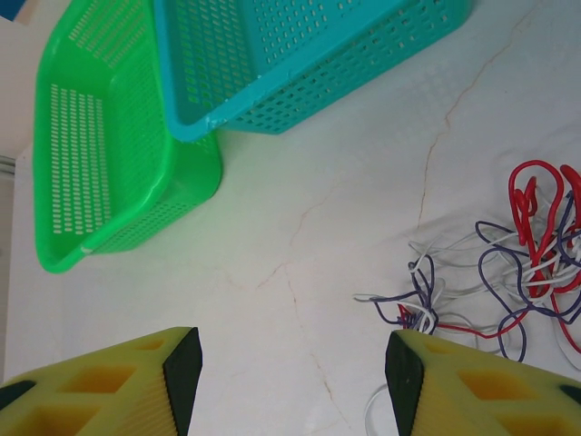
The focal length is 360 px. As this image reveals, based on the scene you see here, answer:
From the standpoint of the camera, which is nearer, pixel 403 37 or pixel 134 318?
pixel 403 37

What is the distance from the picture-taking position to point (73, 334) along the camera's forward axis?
1.734ft

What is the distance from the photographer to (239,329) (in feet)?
1.14

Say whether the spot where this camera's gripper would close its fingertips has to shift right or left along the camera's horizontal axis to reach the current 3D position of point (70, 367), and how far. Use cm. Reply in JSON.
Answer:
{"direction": "left", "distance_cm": 4.4}

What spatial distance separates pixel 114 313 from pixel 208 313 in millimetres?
182

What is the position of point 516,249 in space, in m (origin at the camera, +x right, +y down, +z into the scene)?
(0.145, 0.020, 0.226)

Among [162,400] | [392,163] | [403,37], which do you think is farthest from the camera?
[392,163]

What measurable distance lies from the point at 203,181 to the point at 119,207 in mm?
197

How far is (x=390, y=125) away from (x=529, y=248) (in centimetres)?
13.7

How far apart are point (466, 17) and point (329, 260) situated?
0.690 feet

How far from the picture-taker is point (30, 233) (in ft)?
2.25

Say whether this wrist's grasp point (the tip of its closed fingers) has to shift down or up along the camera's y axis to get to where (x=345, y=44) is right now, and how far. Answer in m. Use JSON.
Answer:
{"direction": "up", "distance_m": 0.135}

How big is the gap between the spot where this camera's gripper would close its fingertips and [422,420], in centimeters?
3.5

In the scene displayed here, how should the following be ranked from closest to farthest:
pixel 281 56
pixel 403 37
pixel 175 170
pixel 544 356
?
pixel 544 356 < pixel 403 37 < pixel 175 170 < pixel 281 56

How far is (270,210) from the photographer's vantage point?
34.8cm

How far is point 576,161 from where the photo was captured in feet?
0.70

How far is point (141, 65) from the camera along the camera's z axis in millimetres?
535

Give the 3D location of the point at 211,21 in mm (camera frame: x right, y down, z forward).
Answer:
(-79, -203, 365)

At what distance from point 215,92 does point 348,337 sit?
24.3cm

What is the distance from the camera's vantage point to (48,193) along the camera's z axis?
1.467 ft

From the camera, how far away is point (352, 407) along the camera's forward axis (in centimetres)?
27.0

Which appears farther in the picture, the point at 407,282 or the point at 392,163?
the point at 392,163

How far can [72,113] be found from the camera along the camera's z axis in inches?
20.44

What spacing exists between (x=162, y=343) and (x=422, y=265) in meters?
0.22

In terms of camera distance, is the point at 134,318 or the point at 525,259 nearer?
the point at 525,259

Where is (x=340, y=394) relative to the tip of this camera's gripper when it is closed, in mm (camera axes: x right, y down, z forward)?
(39, 104, 183)

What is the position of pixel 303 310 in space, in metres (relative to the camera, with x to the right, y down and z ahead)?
(0.013, 0.080, 0.308)
